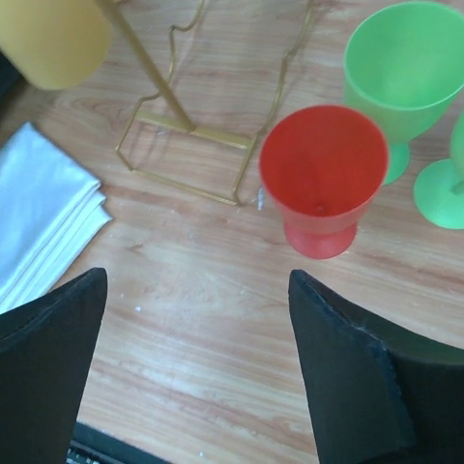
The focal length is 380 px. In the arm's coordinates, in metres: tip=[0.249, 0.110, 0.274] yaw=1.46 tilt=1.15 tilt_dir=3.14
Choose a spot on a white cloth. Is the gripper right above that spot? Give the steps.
White cloth: at (4, 242)
Where the gripper would land: (267, 312)
Gap right in the image ~ -0.329 m
Gap up in the image ~ 0.091 m
Image right, in the arm's axes = (cos(yaw), sin(yaw)) = (cos(1.46), sin(1.46)) = (0.111, 0.994)
Image up, in the arm's axes = (-sin(yaw), cos(yaw)) = (-0.994, 0.111)
Move = gap right * image right + gap up * image up = -0.329 * (0.111, 0.994) + 0.091 * (-0.994, 0.111) = (-0.127, -0.317) m
New position = tip + move = (0.249, 0.110) + (-0.127, -0.317) = (0.122, -0.207) m
Length of the move = sqrt((-0.127)**2 + (-0.317)**2) = 0.341 m
Lined up (within 0.02 m)? 0.341 >= 0.02, so no
